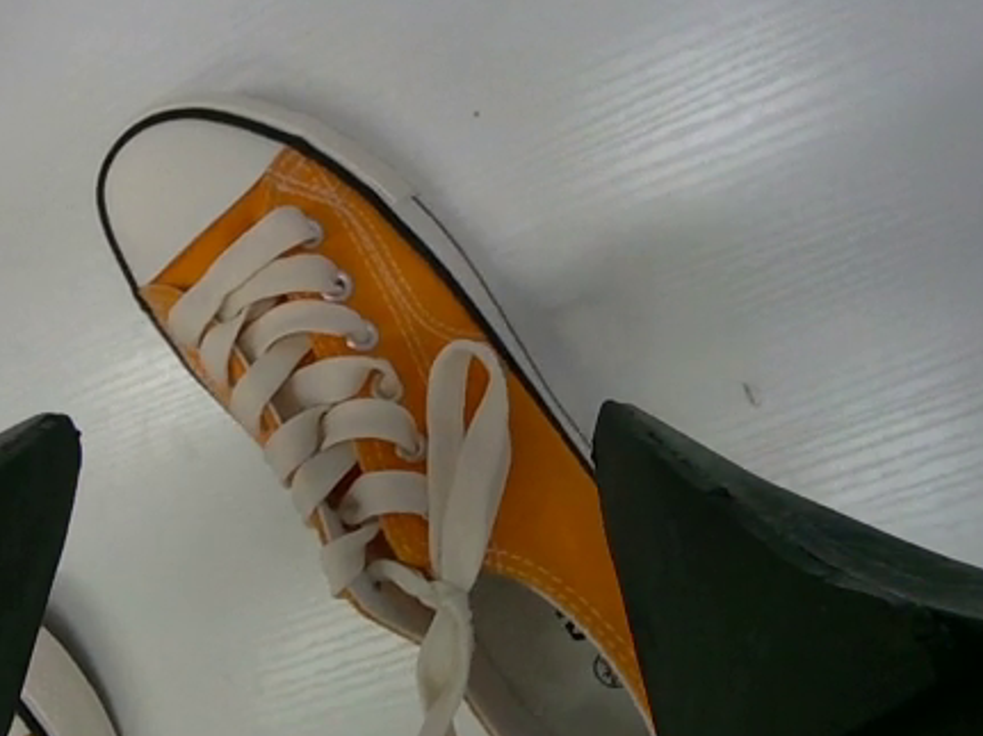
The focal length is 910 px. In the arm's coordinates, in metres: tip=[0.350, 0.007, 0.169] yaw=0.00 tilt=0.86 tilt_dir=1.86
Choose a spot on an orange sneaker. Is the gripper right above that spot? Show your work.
Orange sneaker: at (384, 443)
Where the gripper would land: (457, 365)
Gap right in the image ≈ -0.018 m
Gap up in the image ≈ -0.020 m
Image right, in the arm's axes = (cos(yaw), sin(yaw)) = (cos(0.00), sin(0.00)) = (1.000, 0.000)
Image up, in the arm's axes = (-sin(yaw), cos(yaw)) = (0.000, 1.000)
Move = gap right * image right + gap up * image up = -0.018 * (1.000, 0.000) + (-0.020) * (0.000, 1.000) = (-0.018, -0.020) m
Target = tip + move = (0.350, 0.007) + (-0.018, -0.020) = (0.332, -0.013) m
Length of the move = sqrt((-0.018)^2 + (-0.020)^2) = 0.027 m
Lined up (within 0.02 m)? 0.027 >= 0.02, so no
